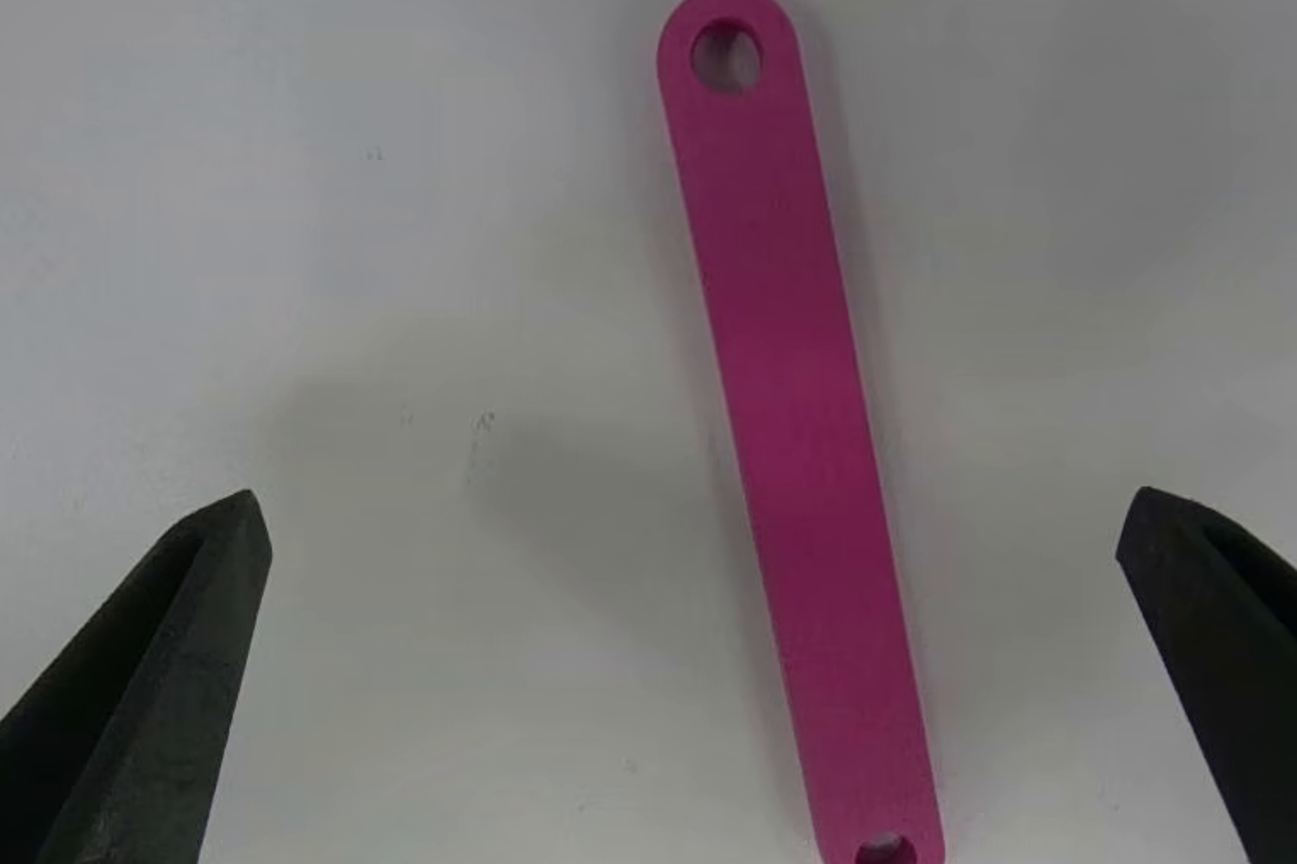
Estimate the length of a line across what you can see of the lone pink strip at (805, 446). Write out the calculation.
Real size: about 1.8 cm
Endpoints: (739, 459), (870, 434)
Size in pixels = sqrt((870 - 739)^2 + (459 - 434)^2) = 133 px
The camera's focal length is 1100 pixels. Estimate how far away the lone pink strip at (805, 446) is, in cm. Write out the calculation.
Distance = focal length * real size / size in pixels = 1100 * 1.8 / 133 = 14.9 cm
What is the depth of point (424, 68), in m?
0.14
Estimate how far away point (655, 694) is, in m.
0.16
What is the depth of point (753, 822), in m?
0.17
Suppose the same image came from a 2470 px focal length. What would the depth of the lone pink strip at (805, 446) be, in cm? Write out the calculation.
Distance = focal length * real size / size in pixels = 2470 * 1.8 / 133 = 33.4 cm
